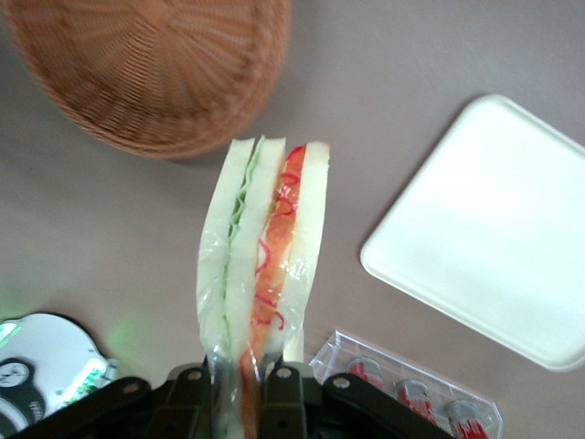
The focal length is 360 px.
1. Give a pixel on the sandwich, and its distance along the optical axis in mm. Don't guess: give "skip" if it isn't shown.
(260, 274), 140 millimetres
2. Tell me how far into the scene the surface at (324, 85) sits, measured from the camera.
406 millimetres
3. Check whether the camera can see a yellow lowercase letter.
No
